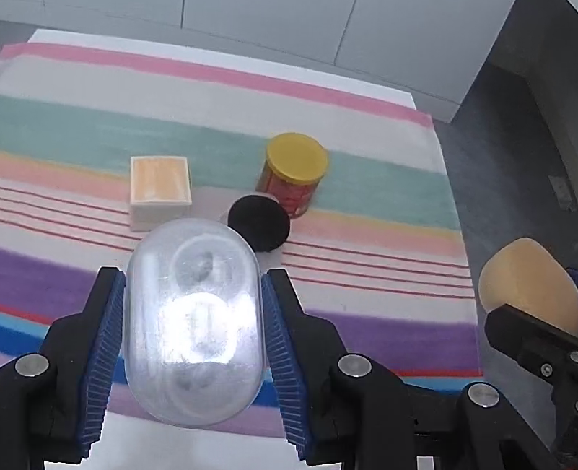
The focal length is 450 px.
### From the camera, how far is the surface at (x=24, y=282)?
The depth is 12.3 in.

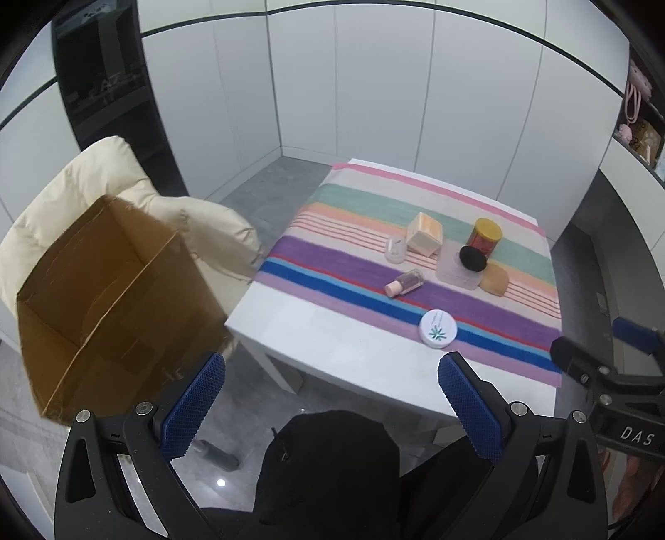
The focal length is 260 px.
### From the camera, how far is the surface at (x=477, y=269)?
The depth is 14.4 in.

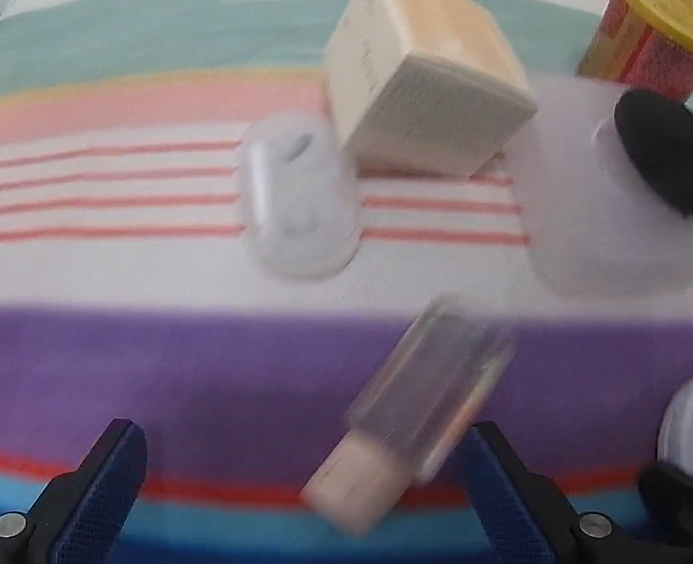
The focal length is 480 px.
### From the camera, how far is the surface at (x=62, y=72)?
The depth is 7.1 in.

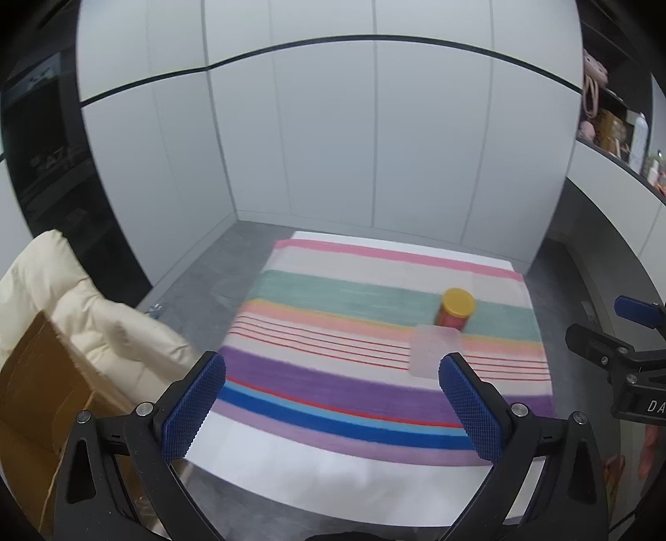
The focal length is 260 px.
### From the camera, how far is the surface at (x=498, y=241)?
The depth is 41.9 in.

